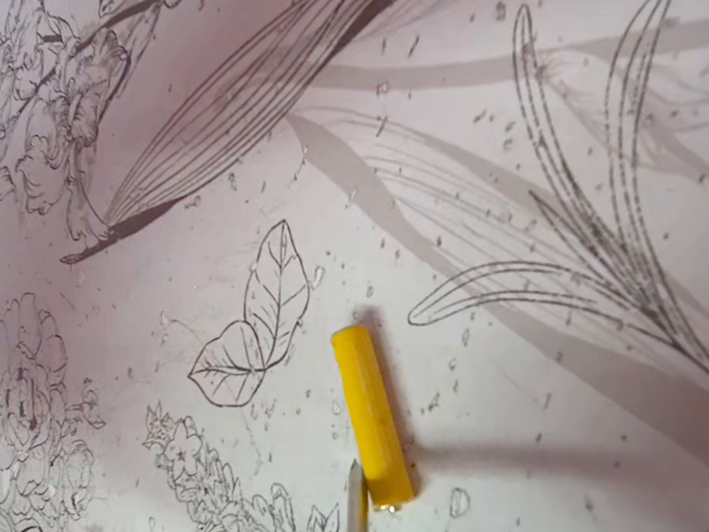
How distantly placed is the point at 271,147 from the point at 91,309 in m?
0.124

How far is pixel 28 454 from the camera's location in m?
0.301

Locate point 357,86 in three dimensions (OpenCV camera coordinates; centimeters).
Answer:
(0.1, -4.6, 17.8)

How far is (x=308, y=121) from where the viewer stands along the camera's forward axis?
0.190m

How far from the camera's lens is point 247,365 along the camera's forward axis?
0.196 metres

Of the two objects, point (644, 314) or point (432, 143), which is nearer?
point (644, 314)

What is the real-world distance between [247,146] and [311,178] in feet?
0.111

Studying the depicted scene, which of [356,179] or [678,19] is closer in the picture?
[678,19]

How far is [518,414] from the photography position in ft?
0.439

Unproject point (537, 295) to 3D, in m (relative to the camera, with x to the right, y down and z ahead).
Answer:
(0.039, 0.006, 0.135)

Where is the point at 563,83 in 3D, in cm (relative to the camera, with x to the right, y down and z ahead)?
(4.5, -3.6, 13.7)

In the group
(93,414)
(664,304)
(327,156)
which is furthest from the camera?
(93,414)

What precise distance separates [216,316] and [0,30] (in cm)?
27.4

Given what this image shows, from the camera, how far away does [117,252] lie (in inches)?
10.23

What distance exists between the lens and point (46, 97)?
325mm

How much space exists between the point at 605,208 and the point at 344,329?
74mm

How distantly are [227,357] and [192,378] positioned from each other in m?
0.021

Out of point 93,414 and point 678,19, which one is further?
point 93,414

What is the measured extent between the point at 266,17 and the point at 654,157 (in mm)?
134

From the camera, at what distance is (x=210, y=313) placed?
8.36 inches

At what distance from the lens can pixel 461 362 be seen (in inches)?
5.71

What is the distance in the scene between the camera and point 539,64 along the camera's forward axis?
0.465 feet

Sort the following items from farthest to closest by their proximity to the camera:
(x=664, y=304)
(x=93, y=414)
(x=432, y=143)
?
1. (x=93, y=414)
2. (x=432, y=143)
3. (x=664, y=304)
